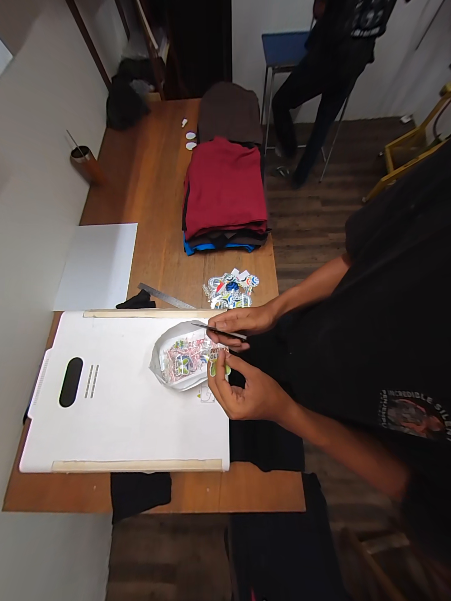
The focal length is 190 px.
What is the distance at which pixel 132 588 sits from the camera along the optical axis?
1.091 metres

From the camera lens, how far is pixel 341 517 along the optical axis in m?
1.125

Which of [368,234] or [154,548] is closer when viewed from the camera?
[368,234]

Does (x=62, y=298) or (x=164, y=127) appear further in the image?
(x=164, y=127)

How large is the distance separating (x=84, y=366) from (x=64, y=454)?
0.670 feet

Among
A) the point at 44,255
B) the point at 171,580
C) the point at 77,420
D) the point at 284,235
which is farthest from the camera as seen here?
the point at 284,235

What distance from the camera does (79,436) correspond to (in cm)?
48.2

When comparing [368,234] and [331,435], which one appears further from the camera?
[368,234]

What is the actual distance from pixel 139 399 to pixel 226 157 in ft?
3.369

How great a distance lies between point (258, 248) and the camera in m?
0.829

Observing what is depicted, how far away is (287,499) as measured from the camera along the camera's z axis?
0.551m

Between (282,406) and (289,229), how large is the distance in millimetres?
1843

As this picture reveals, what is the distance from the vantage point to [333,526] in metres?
1.131

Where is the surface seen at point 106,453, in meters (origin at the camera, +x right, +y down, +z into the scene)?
(-0.289, 0.372, 0.469)

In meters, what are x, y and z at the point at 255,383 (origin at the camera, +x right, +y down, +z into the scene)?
(0.046, 0.127, 0.295)

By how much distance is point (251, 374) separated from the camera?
0.302 metres

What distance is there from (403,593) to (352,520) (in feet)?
0.836

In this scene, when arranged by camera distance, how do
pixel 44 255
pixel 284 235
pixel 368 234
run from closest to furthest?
pixel 368 234, pixel 44 255, pixel 284 235

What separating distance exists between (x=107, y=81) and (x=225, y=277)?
140.7 cm

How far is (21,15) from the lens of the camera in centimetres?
76.1

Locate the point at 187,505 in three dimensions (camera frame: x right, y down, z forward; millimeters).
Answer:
(-107, 588, 553)

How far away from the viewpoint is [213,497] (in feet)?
1.837

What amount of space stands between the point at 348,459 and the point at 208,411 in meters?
0.309
